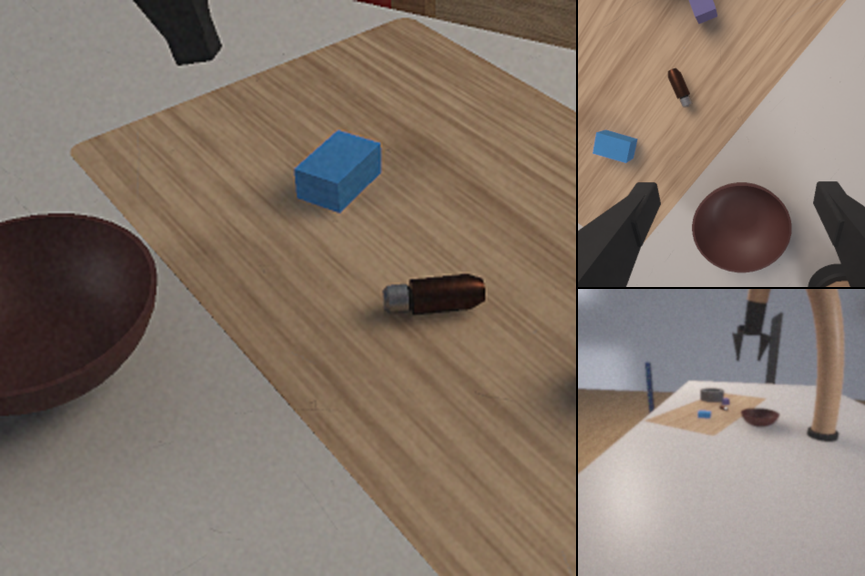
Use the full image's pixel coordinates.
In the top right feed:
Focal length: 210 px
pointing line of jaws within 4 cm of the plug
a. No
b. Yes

a. No

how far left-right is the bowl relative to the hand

1.0 cm right

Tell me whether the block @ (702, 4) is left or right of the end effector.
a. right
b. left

b. left

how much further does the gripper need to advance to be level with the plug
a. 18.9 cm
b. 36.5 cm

a. 18.9 cm

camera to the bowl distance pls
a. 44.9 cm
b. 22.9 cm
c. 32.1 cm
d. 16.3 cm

c. 32.1 cm

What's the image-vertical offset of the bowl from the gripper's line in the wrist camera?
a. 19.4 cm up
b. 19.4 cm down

b. 19.4 cm down

